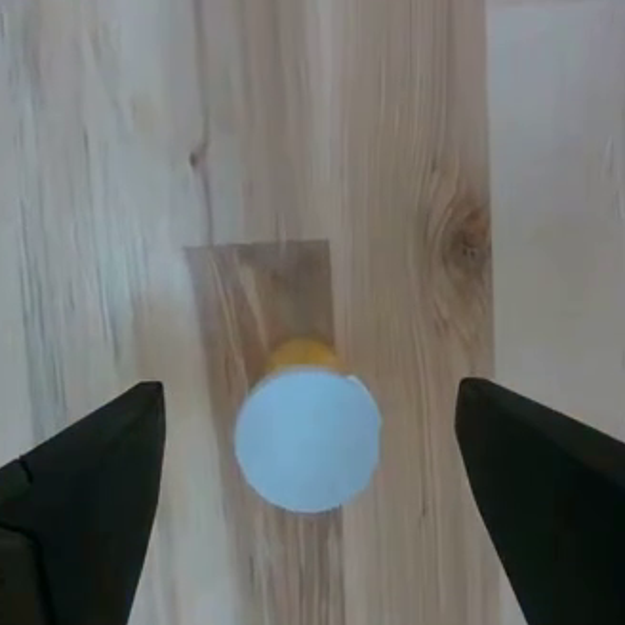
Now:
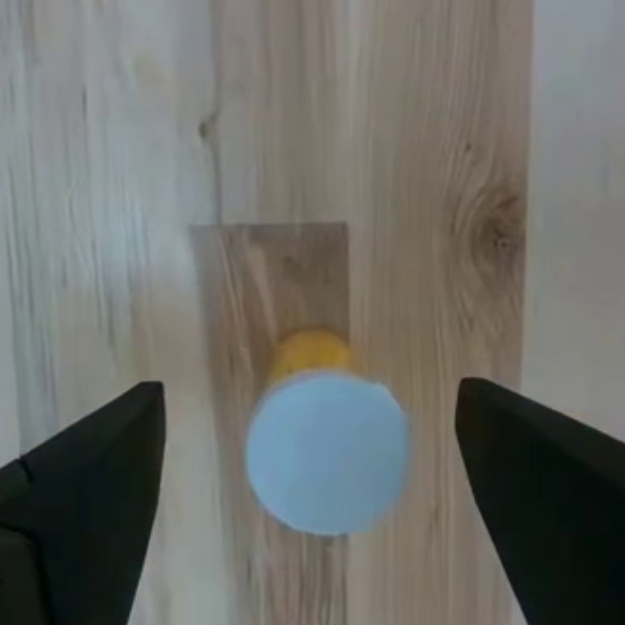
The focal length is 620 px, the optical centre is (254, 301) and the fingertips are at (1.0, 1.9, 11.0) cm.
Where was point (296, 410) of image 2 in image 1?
[279, 403]
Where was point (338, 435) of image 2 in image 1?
[316, 421]
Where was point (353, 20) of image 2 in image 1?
[325, 56]
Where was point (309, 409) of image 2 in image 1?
[291, 401]
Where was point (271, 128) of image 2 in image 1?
[255, 156]
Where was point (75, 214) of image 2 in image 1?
[80, 241]
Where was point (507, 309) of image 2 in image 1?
[479, 313]
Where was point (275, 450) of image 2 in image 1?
[261, 438]
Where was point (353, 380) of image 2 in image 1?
[329, 374]
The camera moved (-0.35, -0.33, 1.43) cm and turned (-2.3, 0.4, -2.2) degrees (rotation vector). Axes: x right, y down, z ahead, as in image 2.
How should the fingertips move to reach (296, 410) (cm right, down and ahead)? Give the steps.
In image 1: (279, 403)
Lens distortion: small
Corrected for the turn = (279, 403) rotated by (2.3, -0.4, 2.2) degrees = (271, 378)
Parallax in y = 378 - 410 = -32 px
Pixels from centre = 378 - 301 = 77 px
Depth = (focal length * move down - pixels from centre * move ahead) / parallax = (620 * (-0.33) - 77 * 1.43) / (-32) = (-204.6 - 110.11) / (-32) = -314.71 / (-32) = 9.8 cm
Right of the camera = (x - centre x) * depth / focal length = (296 - 254) * 9.8 / 620 = 0.7 cm
Down from the camera = (y - centre y) * depth / focal length = (410 - 301) * 9.8 / 620 = 1.7 cm
Offset = (right, down, depth) - fingertips = (0.7, 1.7, 9.8) - (1.0, 1.9, 11.0) = (-0.3, -0.2, -1.2) cm
Between the fingers? yes
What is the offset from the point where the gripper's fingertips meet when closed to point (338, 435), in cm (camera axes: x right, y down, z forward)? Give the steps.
In image 1: (316, 421)
Lens distortion: small
Corrected for the turn = (316, 421) rotated by (2.3, -0.4, 2.2) degrees = (307, 397)
Parallax in y = 397 - 435 = -38 px
Pixels from centre = 397 - 301 = 96 px
Depth = (focal length * move down - pixels from centre * move ahead) / parallax = (620 * (-0.33) - 96 * 1.43) / (-38) = (-204.6 - 137.28) / (-38) = -341.88 / (-38) = 9.0 cm
Right of the camera = (x - centre x) * depth / focal length = (338 - 254) * 9.0 / 620 = 1.2 cm
Down from the camera = (y - centre y) * depth / focal length = (435 - 301) * 9.0 / 620 = 1.9 cm
Offset = (right, down, depth) - fingertips = (1.2, 1.9, 9.0) - (1.0, 1.9, 11.0) = (0.2, 0.0, -2.0) cm
Between the fingers? yes
